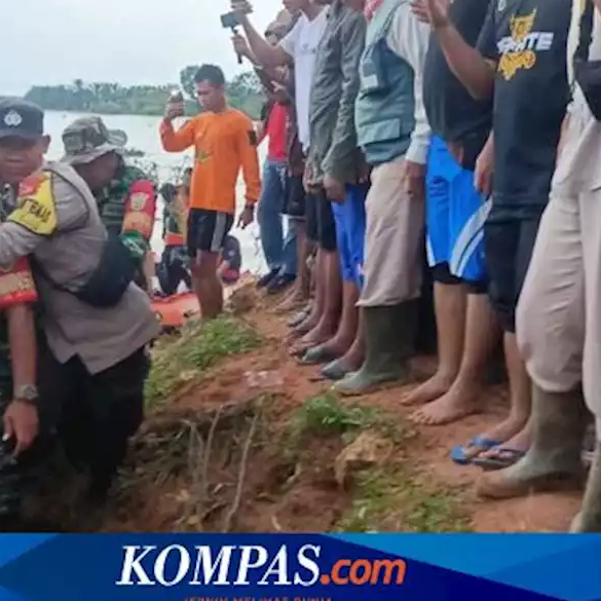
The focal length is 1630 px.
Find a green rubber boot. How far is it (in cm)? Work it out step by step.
Location: (546, 449)
Opposite edges: (511, 498), (580, 395)
Size in pixels = sqrt((580 - 511)^2 + (498 - 395)^2) = 124 px
True size: about 34.0 cm
Distance = focal length * true size / size in pixels = 1630 * 34.0 / 124 = 446.9 cm
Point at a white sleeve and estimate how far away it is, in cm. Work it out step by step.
Location: (415, 57)
Opposite edges: (406, 7), (423, 164)
Size in pixels = sqrt((423 - 406)^2 + (164 - 7)^2) = 158 px
True size: about 46.0 cm
Distance = focal length * true size / size in pixels = 1630 * 46.0 / 158 = 474.6 cm
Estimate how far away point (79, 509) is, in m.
4.60
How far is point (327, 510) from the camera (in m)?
4.50
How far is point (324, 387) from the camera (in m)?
4.67
